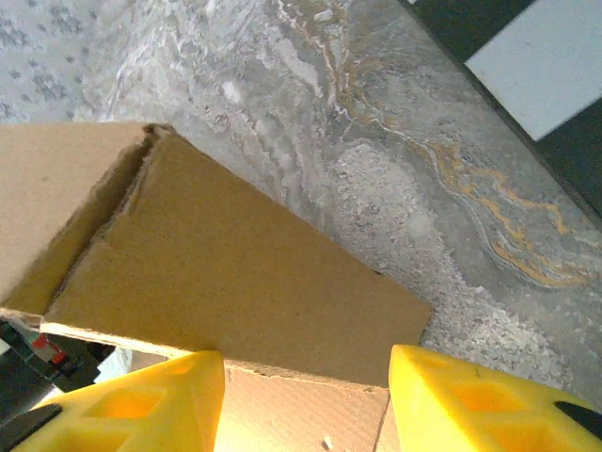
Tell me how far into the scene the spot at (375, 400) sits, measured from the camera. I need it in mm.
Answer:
Around 176 mm.
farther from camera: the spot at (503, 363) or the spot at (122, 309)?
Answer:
The spot at (503, 363), I'd say.
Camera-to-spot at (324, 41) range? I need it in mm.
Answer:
About 238 mm from the camera.
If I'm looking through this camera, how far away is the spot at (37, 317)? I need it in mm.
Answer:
About 67 mm from the camera.
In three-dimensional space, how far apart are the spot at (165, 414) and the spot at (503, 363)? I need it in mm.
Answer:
The distance is about 134 mm.
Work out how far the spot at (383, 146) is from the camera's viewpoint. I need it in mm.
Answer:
Depth: 197 mm.
